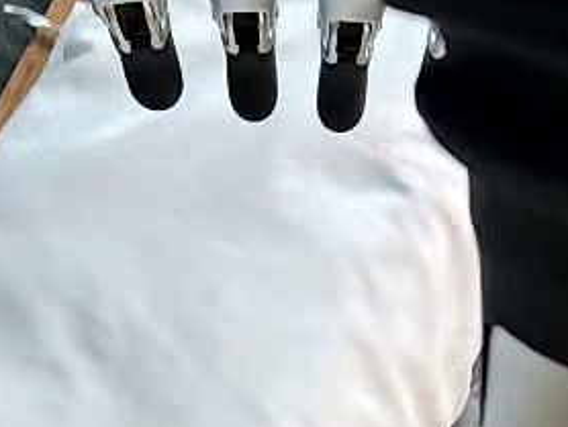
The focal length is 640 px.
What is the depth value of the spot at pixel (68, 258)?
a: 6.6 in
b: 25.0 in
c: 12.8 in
c
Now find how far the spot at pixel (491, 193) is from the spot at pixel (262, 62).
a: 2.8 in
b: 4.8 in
b
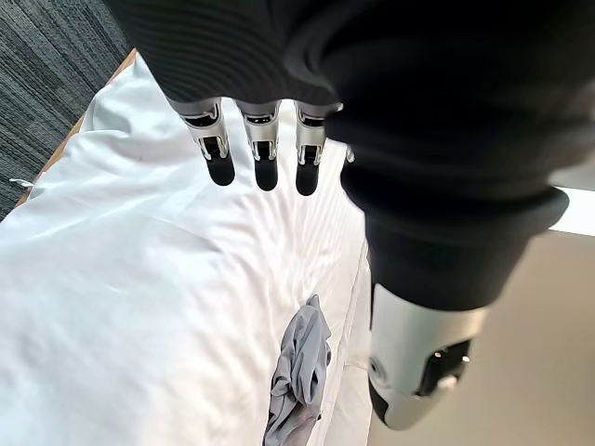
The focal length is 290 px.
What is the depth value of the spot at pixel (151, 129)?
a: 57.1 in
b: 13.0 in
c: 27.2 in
b
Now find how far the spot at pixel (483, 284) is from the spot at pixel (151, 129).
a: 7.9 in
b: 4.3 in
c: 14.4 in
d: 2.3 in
c
